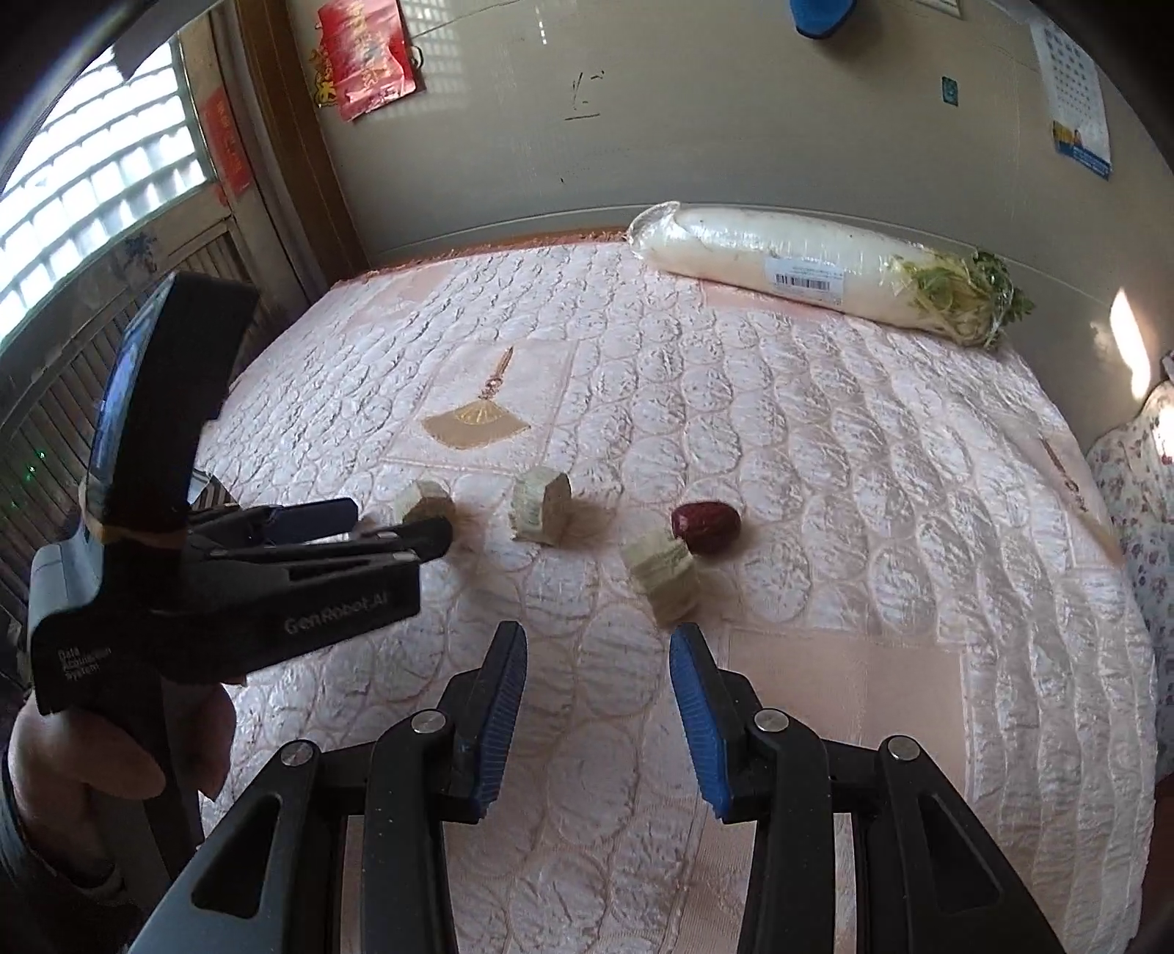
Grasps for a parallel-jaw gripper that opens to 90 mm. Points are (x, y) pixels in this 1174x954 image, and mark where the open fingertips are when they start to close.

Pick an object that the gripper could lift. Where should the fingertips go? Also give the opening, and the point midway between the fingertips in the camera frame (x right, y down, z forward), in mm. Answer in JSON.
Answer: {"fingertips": [[610, 623], [707, 558]], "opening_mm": 44, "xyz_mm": [26, 25, 163]}

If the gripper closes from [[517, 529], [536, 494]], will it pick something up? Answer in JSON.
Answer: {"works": false, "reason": "too_narrow"}

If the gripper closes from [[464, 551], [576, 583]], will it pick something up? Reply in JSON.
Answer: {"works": false, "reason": "misses"}

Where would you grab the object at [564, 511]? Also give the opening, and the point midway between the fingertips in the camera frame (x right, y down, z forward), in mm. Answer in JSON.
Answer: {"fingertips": [[507, 503], [588, 524]], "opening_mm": 40, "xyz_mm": [-19, -3, 196]}

